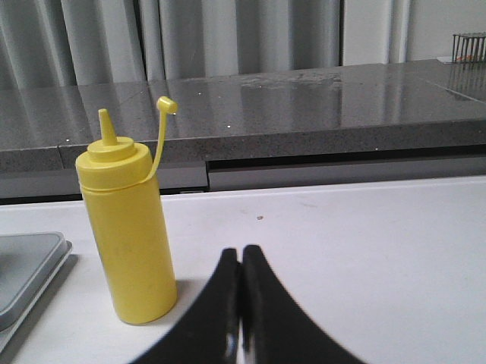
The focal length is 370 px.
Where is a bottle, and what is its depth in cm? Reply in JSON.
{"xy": [117, 176], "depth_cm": 29.8}
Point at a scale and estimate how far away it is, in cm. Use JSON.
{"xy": [33, 258], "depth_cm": 41.5}
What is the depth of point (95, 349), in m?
0.337
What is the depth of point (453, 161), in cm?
59.1
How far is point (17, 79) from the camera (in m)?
1.170
